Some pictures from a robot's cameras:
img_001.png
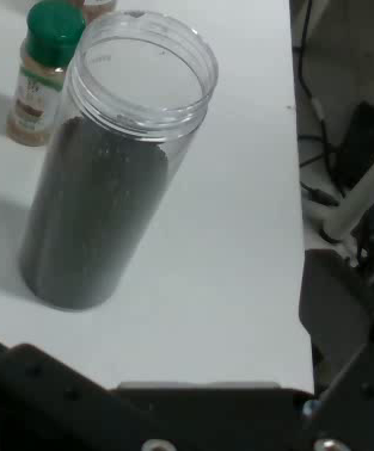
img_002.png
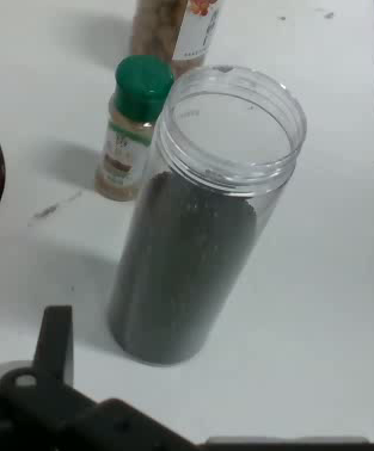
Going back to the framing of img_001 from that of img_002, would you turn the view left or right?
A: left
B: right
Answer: B
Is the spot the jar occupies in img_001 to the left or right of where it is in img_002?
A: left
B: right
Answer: A
